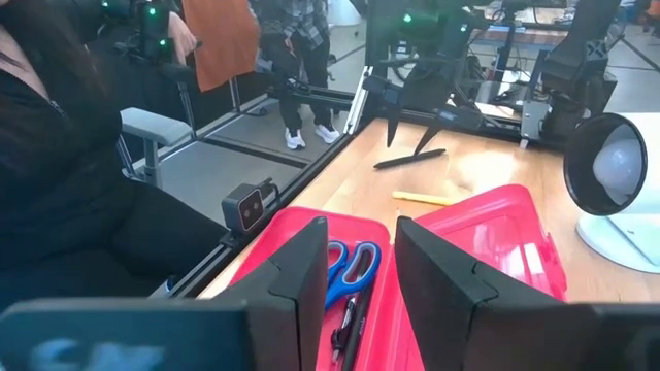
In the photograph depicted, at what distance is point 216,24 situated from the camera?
2368mm

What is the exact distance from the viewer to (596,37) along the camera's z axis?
510mm

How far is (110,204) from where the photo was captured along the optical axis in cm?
53.4

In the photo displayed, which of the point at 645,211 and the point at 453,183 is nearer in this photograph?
the point at 645,211

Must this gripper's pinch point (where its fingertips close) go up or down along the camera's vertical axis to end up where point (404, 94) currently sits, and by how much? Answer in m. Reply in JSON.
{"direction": "up", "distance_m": 0.149}

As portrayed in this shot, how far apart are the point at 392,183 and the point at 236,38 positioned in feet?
8.217

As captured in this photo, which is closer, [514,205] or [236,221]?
[514,205]

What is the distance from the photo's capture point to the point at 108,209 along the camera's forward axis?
1.741ft

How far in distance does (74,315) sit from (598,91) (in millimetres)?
705

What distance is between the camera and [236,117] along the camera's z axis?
2.741 meters

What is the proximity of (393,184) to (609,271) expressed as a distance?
0.923ft

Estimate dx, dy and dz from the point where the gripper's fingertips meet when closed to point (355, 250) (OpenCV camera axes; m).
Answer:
(0.019, 0.054, 0.261)

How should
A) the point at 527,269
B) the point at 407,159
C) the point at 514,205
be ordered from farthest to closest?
the point at 407,159, the point at 514,205, the point at 527,269

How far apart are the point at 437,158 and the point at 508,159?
0.409ft

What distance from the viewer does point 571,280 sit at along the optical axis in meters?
0.361

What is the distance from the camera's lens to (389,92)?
1.634ft

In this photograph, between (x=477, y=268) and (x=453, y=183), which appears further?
(x=453, y=183)

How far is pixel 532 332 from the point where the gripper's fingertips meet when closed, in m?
0.065

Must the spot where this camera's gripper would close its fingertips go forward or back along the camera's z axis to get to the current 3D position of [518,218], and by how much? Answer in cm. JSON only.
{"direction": "forward", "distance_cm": 17.9}

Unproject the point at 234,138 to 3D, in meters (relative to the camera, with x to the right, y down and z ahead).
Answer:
(-0.674, -0.335, 2.402)

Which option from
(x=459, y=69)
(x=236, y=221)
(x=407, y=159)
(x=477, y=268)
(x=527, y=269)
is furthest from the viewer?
(x=407, y=159)

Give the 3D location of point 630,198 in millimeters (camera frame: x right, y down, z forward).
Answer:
(289, 13, 316)

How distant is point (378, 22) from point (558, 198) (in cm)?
44.0

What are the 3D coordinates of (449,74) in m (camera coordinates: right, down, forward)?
(0.164, -0.150, 0.454)

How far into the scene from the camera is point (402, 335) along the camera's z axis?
0.279 metres

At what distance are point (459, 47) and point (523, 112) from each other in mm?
295

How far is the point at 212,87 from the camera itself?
8.191 feet
